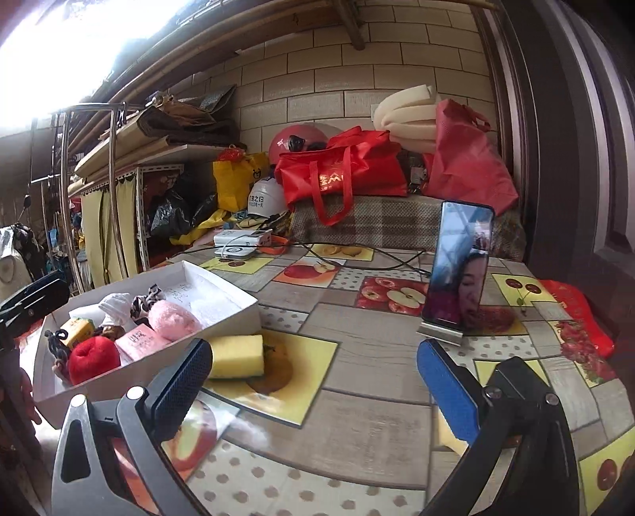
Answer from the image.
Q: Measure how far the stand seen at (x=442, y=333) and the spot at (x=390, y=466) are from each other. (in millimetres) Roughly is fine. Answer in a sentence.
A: The distance of the stand seen at (x=442, y=333) from the spot at (x=390, y=466) is about 179 millimetres.
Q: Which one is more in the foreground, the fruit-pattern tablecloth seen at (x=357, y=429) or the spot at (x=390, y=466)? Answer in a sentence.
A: In the comparison between the fruit-pattern tablecloth seen at (x=357, y=429) and the spot at (x=390, y=466), the closer to the camera is the spot at (x=390, y=466).
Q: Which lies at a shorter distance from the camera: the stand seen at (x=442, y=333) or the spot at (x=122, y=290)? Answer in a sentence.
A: From the camera's viewpoint, the closer of the stand seen at (x=442, y=333) and the spot at (x=122, y=290) is the stand seen at (x=442, y=333).
